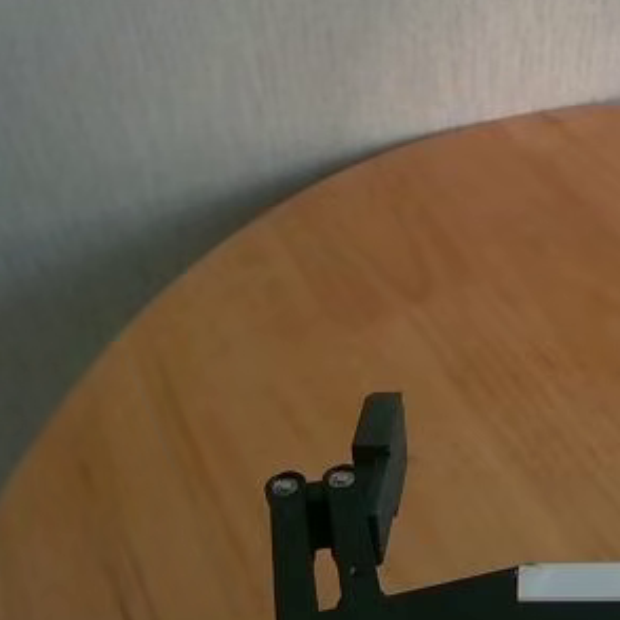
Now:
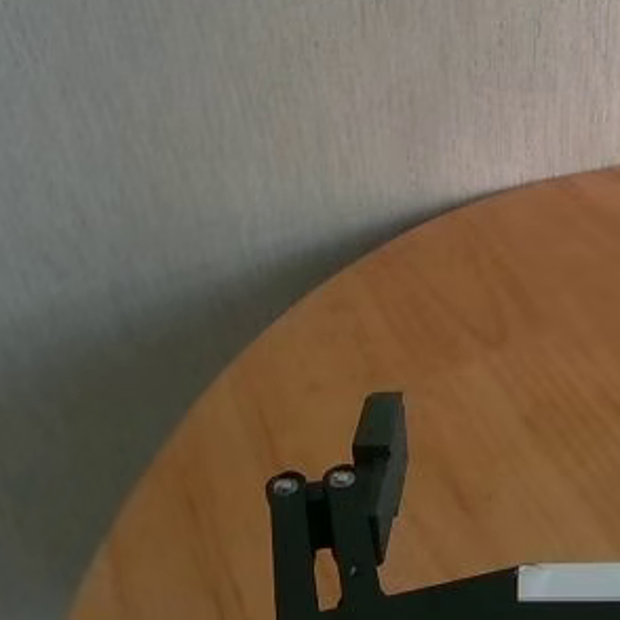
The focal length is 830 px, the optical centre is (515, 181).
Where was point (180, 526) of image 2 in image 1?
[74, 498]
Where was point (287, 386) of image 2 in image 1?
[195, 345]
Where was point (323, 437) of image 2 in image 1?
[233, 399]
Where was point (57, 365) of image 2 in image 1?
out of view
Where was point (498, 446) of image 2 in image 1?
[423, 404]
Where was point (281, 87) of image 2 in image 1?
[184, 20]
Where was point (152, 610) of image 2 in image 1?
[42, 592]
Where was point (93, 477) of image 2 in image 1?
out of view
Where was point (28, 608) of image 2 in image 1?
out of view
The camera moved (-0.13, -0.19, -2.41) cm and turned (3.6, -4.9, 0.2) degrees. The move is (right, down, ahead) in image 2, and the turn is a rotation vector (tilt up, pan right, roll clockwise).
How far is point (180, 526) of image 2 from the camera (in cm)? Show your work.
In image 1: (74, 498)
Lens distortion: small
Corrected for the turn = (74, 498) rotated by (-3.6, 4.9, -0.2) degrees = (152, 546)
Parallax in x = 152 - 180 = -28 px
Pixels from centre = 152 - 515 = -363 px
Depth = (focal length × move right - pixels from centre × move ahead) / parallax = (830 × (-0.13) - (-363) × (-2.41)) / (-28) = (-107.9 - 874.83) / (-28) = -982.73 / (-28) = 35.1 cm
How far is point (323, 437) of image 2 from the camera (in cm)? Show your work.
In image 1: (233, 399)
Lens distortion: small
Corrected for the turn = (233, 399) rotated by (-3.6, 4.9, -0.2) degrees = (307, 450)
Parallax in x = 307 - 323 = -16 px
Pixels from centre = 307 - 515 = -208 px
Depth = (focal length × move right - pixels from centre × move ahead) / parallax = (830 × (-0.13) - (-208) × (-2.41)) / (-16) = (-107.9 - 501.28) / (-16) = -609.18 / (-16) = 38.1 cm
